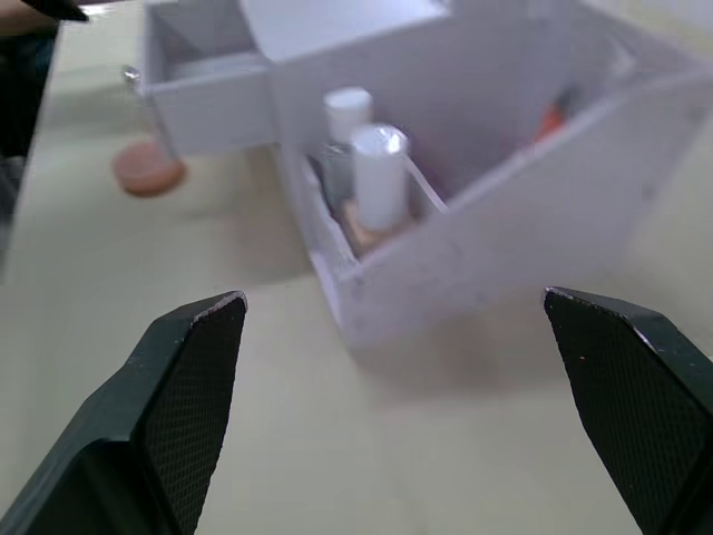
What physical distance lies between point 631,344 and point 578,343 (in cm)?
1.7

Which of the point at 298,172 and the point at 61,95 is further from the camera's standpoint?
the point at 61,95

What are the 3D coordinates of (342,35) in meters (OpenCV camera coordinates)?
(-0.011, -0.143, 0.275)

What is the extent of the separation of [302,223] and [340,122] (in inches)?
3.94

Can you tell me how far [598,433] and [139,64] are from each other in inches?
11.70

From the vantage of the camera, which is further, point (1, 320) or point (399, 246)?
point (1, 320)

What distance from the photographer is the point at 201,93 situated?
0.843ft

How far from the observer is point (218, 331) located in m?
0.082

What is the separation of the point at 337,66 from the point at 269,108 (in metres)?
0.050

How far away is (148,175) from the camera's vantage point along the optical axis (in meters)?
0.377

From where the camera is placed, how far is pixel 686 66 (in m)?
0.208

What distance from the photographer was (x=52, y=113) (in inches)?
18.48

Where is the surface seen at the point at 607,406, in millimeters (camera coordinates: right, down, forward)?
(45, 26, 79)

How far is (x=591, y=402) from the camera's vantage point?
0.085 metres

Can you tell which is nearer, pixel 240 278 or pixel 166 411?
pixel 166 411

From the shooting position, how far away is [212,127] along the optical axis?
0.889 ft

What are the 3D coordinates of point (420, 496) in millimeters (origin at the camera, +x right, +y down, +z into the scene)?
(30, 114, 213)

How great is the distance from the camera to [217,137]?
0.275 metres

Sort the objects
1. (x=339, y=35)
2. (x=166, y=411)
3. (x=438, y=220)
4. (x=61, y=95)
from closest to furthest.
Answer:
(x=166, y=411) < (x=438, y=220) < (x=339, y=35) < (x=61, y=95)

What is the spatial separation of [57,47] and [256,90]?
497 mm

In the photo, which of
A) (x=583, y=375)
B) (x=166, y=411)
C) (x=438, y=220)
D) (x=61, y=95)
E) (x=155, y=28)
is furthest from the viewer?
(x=61, y=95)

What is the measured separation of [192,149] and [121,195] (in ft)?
0.460

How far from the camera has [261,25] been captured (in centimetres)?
29.5
